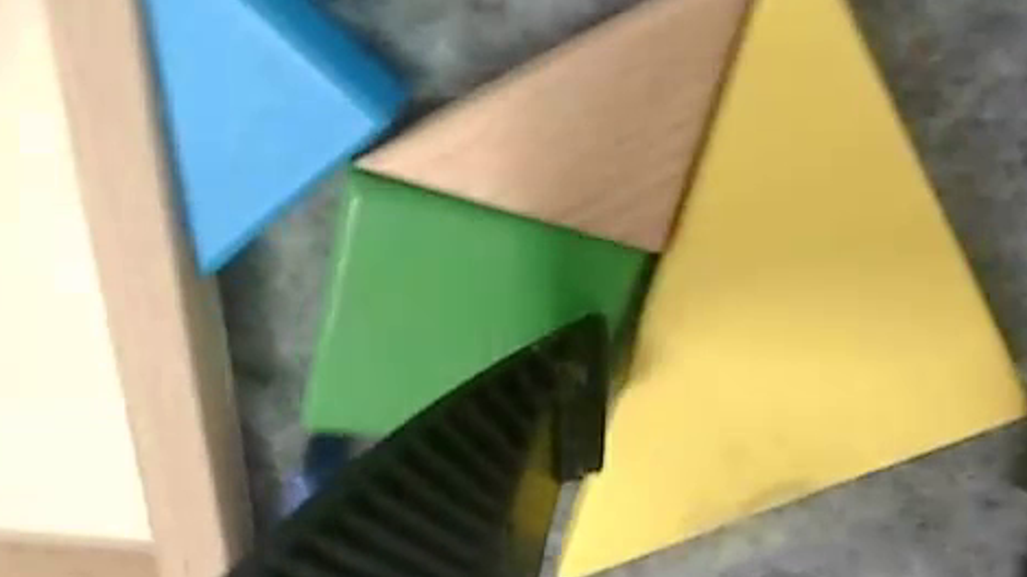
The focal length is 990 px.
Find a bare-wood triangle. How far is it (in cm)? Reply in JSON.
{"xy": [595, 134], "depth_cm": 10.4}
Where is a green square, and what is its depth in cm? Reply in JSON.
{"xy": [442, 300], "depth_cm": 11.6}
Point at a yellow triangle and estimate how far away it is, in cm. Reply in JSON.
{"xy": [822, 254], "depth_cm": 11.1}
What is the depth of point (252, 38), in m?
0.10
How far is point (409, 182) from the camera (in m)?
0.11
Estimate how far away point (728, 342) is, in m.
0.12
